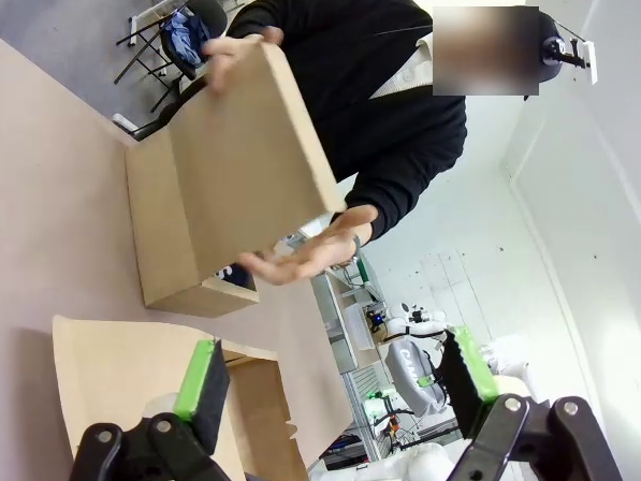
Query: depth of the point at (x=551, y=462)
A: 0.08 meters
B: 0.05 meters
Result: A
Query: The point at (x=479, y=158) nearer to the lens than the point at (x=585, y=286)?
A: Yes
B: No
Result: B
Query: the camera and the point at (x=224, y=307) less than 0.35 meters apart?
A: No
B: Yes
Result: A
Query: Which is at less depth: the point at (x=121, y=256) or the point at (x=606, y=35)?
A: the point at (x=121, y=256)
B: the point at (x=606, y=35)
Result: A
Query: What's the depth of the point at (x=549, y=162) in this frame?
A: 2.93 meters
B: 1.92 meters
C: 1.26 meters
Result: A
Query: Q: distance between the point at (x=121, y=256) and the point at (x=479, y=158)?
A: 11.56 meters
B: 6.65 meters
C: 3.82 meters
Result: C
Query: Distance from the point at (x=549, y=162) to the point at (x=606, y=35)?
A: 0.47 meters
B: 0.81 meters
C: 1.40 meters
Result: C
